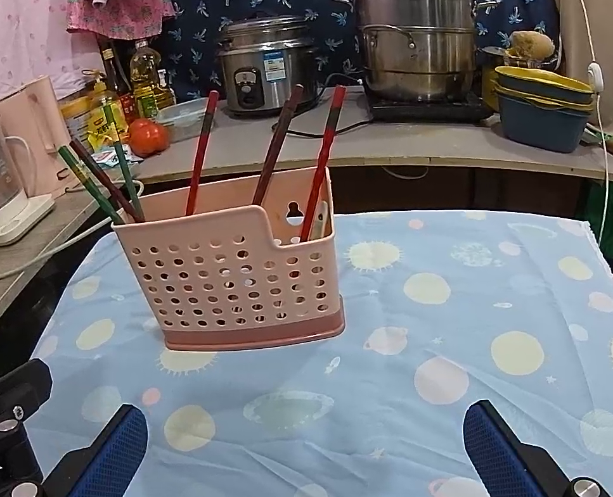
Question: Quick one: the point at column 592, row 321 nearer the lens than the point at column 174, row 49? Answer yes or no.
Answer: Yes.

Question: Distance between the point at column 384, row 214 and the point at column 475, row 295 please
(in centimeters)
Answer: ~19.8 cm.

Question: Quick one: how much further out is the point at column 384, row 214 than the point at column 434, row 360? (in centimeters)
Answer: ~22.2 cm.

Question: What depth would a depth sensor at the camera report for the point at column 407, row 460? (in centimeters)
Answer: ~24.7 cm.

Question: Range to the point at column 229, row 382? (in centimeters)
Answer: ~33.2 cm.

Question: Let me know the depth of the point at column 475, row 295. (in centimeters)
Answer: ~38.3 cm.

